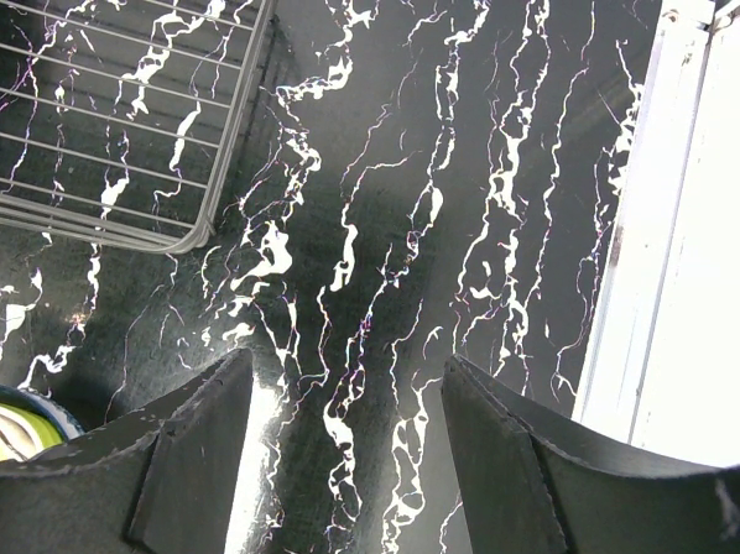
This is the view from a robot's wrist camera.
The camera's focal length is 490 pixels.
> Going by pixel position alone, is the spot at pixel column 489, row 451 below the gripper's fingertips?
yes
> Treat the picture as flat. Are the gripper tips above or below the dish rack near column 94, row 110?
below
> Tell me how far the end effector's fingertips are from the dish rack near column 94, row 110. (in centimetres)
roughly 32 centimetres
